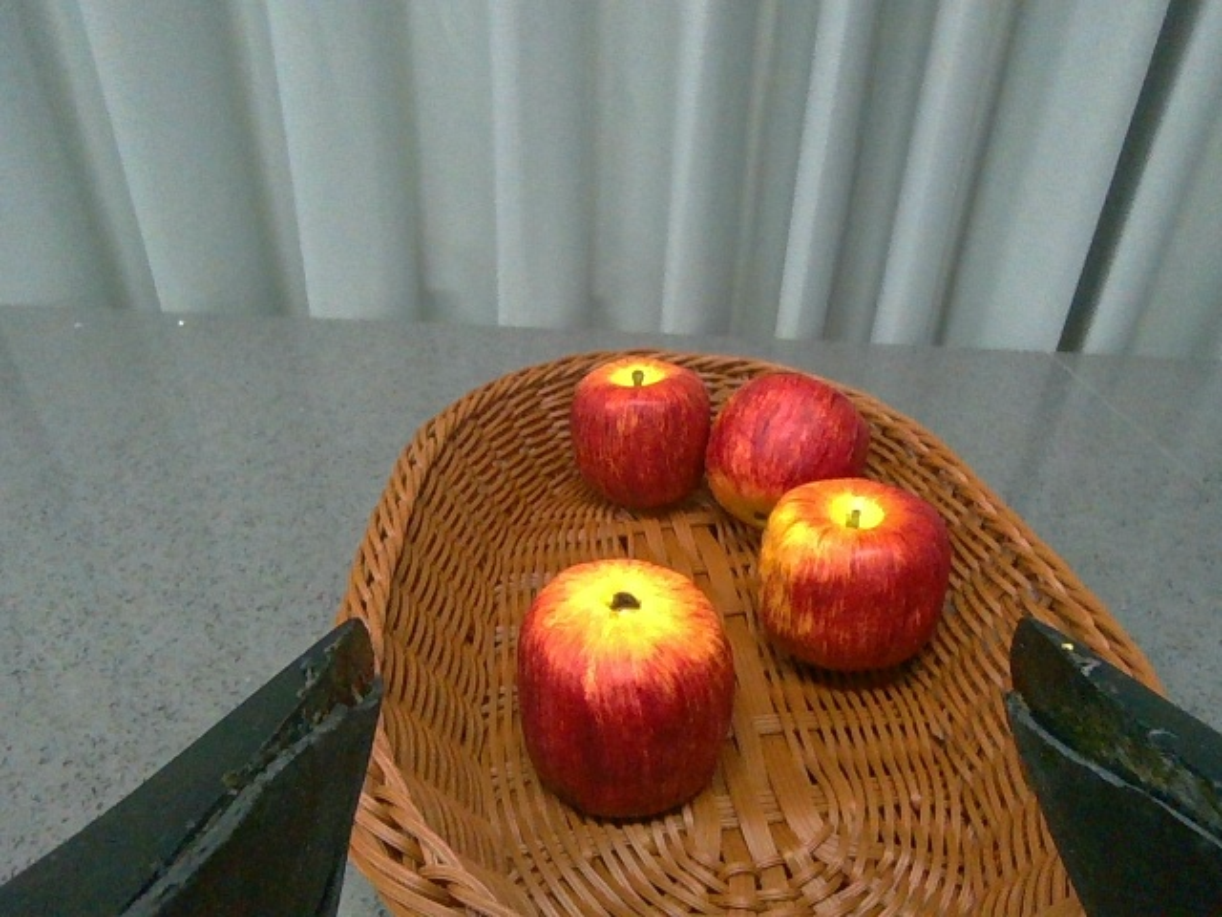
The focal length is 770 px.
Width of one of the apples greater than 100 millimeters? Return a boolean.
false

How far off is the apples from whoever took this picture? Reply in plain English.
The apples are at a depth of 209 millimeters.

